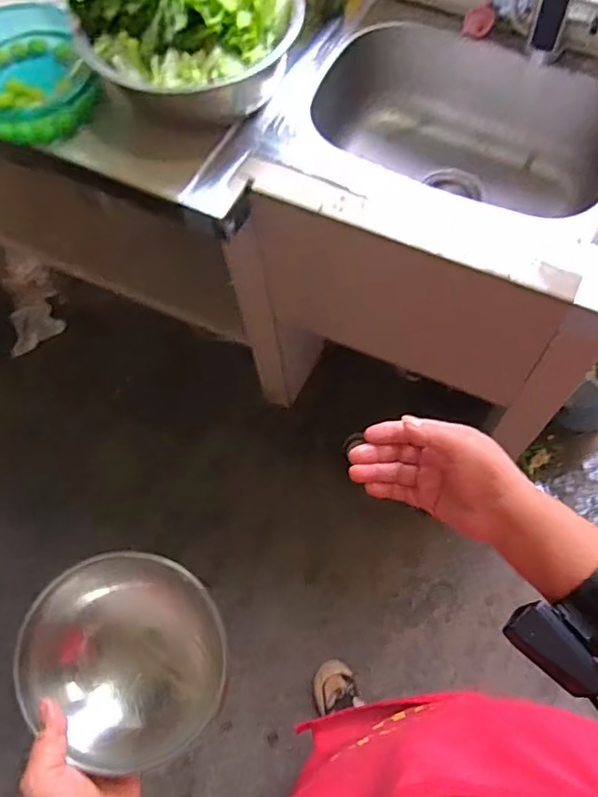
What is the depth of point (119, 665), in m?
0.397
